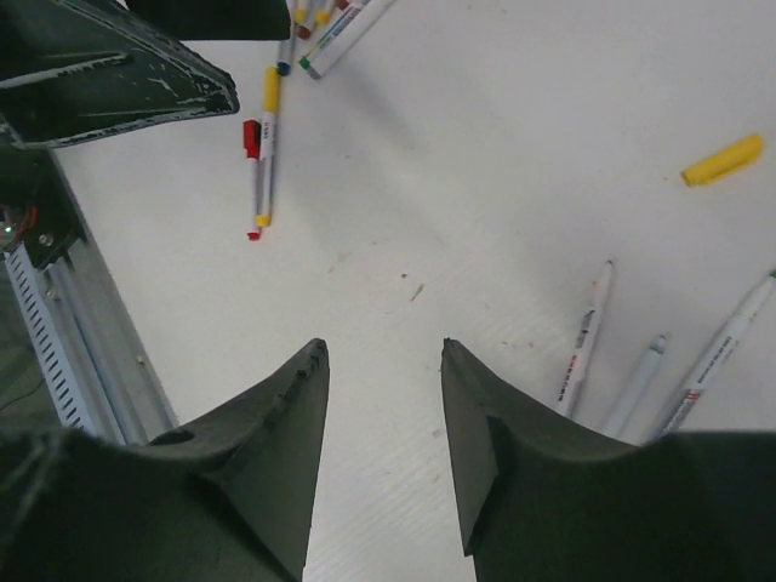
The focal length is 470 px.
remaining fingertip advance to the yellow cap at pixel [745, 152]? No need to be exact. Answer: 15 centimeters
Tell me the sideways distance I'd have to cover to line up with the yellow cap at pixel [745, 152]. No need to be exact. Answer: Right 20 centimeters
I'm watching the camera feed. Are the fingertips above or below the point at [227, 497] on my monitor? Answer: Above
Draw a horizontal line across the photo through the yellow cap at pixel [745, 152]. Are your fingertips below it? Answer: Yes
